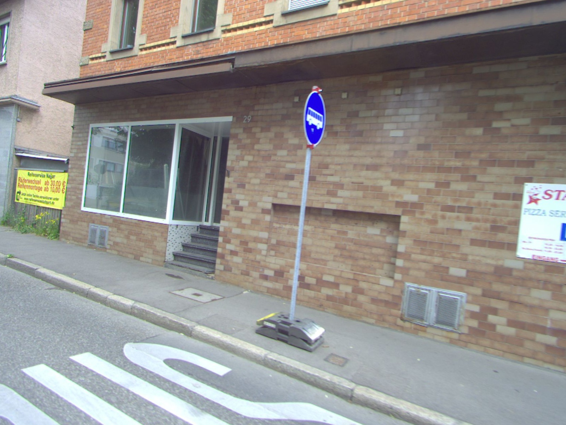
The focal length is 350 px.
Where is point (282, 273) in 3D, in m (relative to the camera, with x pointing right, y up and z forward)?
(-0.01, -1.01, 6.01)

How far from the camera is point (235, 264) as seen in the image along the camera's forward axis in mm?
6492

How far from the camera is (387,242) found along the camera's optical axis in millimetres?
5347

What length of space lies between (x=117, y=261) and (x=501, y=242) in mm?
7097

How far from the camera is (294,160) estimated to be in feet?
19.8

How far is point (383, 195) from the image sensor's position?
5.29 meters

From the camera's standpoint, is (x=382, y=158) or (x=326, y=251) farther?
(x=326, y=251)

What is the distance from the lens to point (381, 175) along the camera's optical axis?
5.32 meters

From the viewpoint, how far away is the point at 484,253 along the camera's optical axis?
463 cm

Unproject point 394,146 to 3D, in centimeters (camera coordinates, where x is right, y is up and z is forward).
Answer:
(165, 95, 529)

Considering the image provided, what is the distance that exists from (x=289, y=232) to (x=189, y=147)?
10.6 ft

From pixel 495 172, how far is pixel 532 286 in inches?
56.6

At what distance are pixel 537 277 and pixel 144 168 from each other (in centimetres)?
1029

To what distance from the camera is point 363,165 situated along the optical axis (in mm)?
5415

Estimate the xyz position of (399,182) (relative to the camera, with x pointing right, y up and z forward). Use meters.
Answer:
(1.71, 0.42, 5.20)

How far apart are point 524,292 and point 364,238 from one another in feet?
7.00

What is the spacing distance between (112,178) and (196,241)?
3.94 m

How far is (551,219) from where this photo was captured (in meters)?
4.35

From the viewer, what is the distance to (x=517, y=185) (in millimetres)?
4517

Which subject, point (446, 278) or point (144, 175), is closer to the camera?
point (446, 278)

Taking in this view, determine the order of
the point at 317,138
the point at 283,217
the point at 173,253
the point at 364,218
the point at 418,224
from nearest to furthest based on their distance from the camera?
the point at 317,138 < the point at 418,224 < the point at 364,218 < the point at 283,217 < the point at 173,253

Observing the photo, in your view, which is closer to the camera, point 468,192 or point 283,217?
point 468,192

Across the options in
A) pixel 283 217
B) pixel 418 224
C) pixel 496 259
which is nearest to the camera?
pixel 496 259
